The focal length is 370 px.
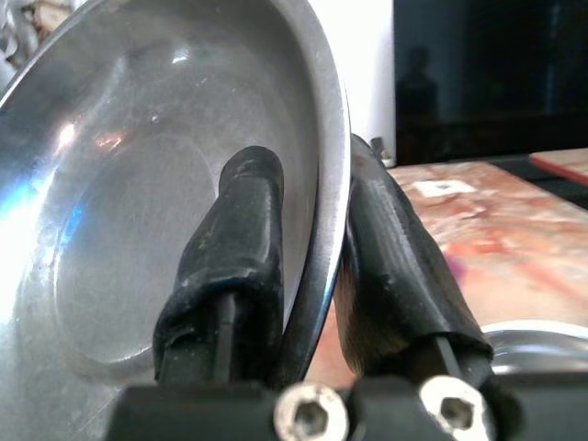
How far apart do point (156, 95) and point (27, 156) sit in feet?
0.226

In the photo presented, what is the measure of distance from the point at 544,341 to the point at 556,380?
0.591ft

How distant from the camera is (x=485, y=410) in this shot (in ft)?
0.176

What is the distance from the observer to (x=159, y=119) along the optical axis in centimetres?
15.4

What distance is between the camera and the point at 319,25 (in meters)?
0.083

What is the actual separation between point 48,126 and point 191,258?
0.151m

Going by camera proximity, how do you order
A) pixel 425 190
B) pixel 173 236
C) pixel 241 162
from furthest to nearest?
1. pixel 425 190
2. pixel 173 236
3. pixel 241 162

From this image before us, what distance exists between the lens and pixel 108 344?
13.1 centimetres

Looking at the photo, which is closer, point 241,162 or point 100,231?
point 241,162

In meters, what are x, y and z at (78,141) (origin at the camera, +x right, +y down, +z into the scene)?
(-0.100, -0.035, 0.171)

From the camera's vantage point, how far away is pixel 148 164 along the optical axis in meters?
0.151

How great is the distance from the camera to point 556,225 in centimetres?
50.9

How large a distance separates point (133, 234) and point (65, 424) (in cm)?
6.7

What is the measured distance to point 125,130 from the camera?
0.163m

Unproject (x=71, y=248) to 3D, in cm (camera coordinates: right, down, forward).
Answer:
(-9.7, 1.4, 15.9)

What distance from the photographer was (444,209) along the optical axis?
61.8cm

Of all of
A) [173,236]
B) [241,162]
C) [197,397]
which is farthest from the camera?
[173,236]

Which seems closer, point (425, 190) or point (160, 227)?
point (160, 227)

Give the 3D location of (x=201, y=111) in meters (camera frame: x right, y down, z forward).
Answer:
(-0.035, -0.040, 0.141)

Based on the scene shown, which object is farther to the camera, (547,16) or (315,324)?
(547,16)

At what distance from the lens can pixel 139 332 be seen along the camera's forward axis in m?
0.126

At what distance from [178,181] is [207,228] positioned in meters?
0.081

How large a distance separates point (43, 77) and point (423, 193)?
0.683 meters
